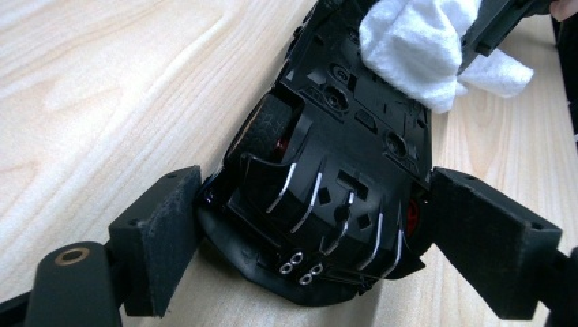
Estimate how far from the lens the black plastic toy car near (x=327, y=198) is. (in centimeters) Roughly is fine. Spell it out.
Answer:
Seven centimetres
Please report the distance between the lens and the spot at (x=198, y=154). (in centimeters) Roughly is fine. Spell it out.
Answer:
Twelve centimetres
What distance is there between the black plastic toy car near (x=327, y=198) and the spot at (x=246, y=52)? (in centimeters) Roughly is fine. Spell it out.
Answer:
Eleven centimetres
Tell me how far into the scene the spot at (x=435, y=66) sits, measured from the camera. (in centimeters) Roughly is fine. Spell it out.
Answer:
Ten centimetres
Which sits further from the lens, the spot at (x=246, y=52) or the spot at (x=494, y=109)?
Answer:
The spot at (x=494, y=109)
